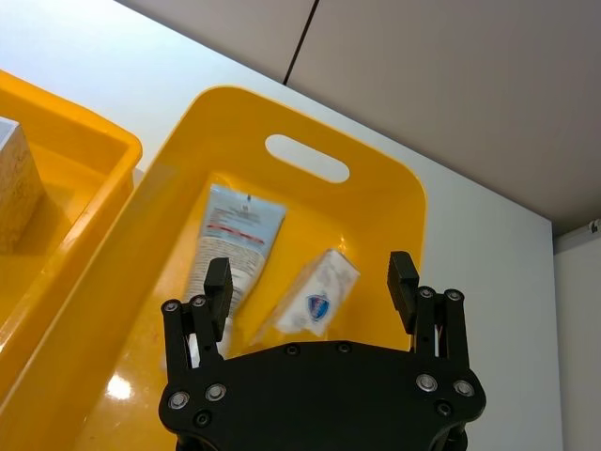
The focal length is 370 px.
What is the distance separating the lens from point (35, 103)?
262 millimetres

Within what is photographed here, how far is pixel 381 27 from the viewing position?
0.343m

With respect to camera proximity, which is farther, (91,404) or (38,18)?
(38,18)

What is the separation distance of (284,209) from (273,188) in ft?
0.075

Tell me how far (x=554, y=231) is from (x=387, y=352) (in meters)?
0.466

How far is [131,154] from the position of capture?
274mm

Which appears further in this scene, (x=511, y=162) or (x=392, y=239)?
(x=511, y=162)

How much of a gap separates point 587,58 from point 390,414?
13.40 inches

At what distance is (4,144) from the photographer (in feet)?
0.698

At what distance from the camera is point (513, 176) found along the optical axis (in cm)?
41.4

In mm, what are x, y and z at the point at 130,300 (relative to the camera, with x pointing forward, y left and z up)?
(279, 130, -58)

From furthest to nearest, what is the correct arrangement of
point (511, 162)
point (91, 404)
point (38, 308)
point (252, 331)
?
1. point (511, 162)
2. point (252, 331)
3. point (91, 404)
4. point (38, 308)

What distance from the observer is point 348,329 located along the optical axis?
330 mm

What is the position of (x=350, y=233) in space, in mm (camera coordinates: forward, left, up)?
(375, -49, -9)

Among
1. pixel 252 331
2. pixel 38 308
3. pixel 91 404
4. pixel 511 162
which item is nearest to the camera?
pixel 38 308

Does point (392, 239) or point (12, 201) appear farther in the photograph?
point (392, 239)

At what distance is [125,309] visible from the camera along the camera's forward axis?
275mm

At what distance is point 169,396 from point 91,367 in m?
0.185

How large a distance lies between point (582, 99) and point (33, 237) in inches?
18.69

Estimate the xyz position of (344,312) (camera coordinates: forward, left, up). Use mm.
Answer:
(341, -39, -81)

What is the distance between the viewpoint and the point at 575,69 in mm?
305

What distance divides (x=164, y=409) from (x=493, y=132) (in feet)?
1.293

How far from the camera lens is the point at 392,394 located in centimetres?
10.5
